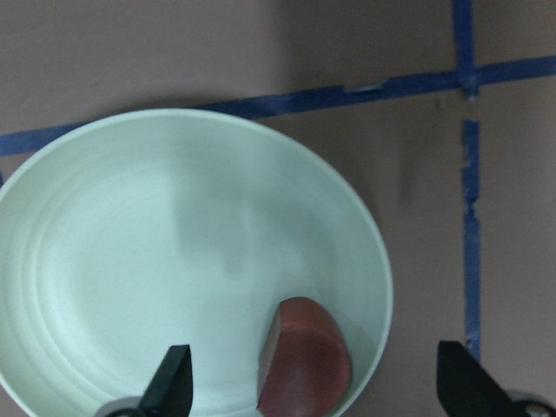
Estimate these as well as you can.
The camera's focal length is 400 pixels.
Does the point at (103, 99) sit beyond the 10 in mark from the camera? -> No.
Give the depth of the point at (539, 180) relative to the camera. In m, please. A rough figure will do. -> The camera is 0.22 m from the point at (539, 180).
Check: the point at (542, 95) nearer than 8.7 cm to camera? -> No.
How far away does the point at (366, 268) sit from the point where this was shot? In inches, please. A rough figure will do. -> Roughly 8 in from the viewpoint.
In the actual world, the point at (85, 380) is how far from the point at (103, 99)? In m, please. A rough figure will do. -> Roughly 0.15 m.
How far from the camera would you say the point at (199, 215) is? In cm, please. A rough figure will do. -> Maybe 21 cm.
